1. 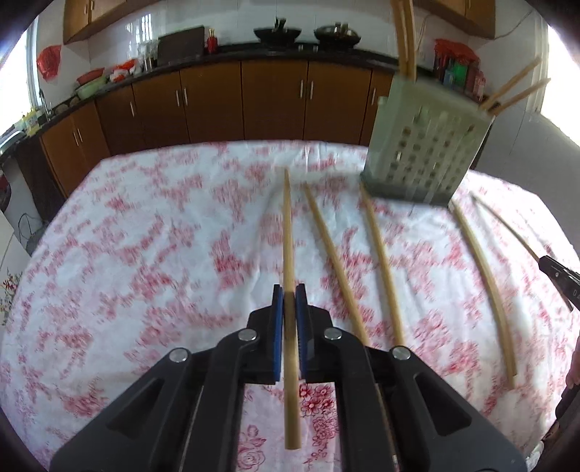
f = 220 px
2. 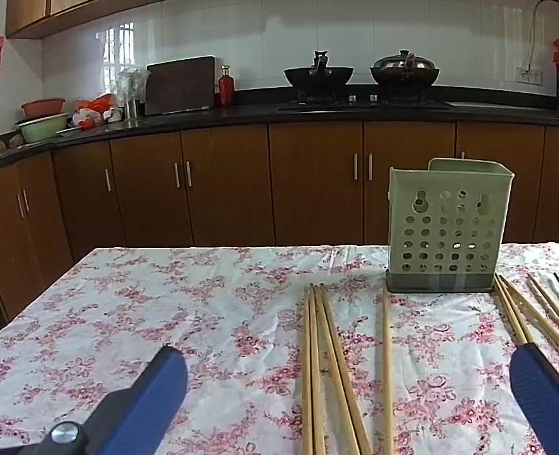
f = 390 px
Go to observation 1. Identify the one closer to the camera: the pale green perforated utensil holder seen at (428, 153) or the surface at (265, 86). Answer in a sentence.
Measured from the camera, the closer of the pale green perforated utensil holder seen at (428, 153) and the surface at (265, 86) is the pale green perforated utensil holder seen at (428, 153).

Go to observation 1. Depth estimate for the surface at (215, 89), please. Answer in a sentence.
The distance from the camera to the surface at (215, 89) is 41.5 inches.

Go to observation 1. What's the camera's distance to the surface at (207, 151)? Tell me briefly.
The scene depth at the surface at (207, 151) is 12.2 inches.

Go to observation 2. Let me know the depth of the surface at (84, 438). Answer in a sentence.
The estimated depth of the surface at (84, 438) from the camera is 2.8 inches.

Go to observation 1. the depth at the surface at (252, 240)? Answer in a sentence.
The surface at (252, 240) appears at a camera distance of 7.7 inches.

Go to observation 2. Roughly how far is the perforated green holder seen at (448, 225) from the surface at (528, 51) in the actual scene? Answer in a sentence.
A string stretched from the perforated green holder seen at (448, 225) to the surface at (528, 51) would measure 79.7 inches.

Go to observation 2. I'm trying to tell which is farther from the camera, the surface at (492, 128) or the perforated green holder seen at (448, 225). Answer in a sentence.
Of the surface at (492, 128) and the perforated green holder seen at (448, 225), the one sitting further away is the surface at (492, 128).

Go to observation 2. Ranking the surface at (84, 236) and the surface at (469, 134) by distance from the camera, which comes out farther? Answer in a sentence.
In terms of distance to the camera, between the surface at (84, 236) and the surface at (469, 134) the larger belongs to the surface at (84, 236).

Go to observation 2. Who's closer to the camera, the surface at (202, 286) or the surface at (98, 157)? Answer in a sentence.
Comparing the surface at (202, 286) and the surface at (98, 157), the smaller distance from the camera belongs to the surface at (202, 286).

